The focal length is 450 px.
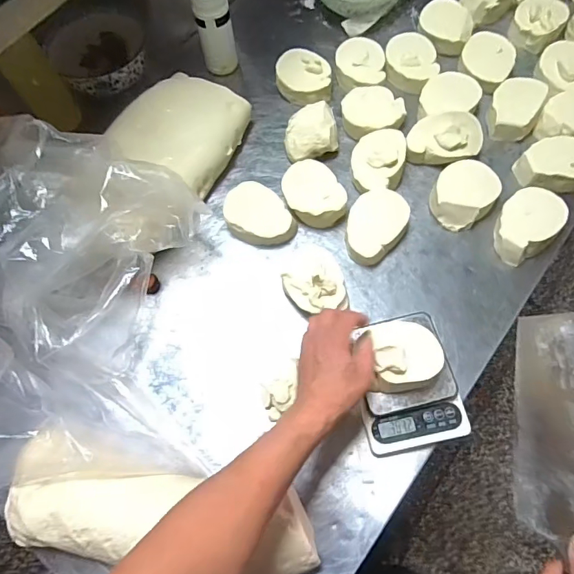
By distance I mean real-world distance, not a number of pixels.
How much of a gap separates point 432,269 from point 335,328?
0.901 feet

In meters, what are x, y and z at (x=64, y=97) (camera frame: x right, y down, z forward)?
(-0.400, -0.339, 0.811)

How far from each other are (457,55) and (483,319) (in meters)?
0.52

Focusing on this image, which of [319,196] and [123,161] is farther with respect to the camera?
[319,196]

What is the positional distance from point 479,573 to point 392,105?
1.31m

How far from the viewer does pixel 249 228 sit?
718 mm

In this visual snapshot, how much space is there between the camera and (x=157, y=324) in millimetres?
701

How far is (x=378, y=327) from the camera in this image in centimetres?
60.4

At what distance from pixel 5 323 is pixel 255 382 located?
13.67 inches

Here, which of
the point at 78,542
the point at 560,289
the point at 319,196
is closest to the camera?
the point at 78,542

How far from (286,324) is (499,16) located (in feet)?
2.54

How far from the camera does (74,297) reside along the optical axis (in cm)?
70.0

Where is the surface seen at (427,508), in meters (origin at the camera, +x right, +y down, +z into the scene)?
(0.391, 0.615, 1.256)

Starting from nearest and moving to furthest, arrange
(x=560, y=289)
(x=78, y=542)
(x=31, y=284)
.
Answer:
(x=78, y=542)
(x=31, y=284)
(x=560, y=289)

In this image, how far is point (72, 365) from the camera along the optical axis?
0.62 metres

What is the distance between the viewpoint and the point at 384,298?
698mm

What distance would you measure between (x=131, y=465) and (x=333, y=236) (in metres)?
0.45

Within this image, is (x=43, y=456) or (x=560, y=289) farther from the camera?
(x=560, y=289)

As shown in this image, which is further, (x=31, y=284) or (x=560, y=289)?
(x=560, y=289)

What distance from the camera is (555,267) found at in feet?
5.09

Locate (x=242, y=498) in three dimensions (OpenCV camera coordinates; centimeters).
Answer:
(-3.7, 17.6, 37.7)

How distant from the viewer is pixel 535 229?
0.69 meters

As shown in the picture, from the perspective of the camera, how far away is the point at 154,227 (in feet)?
2.19
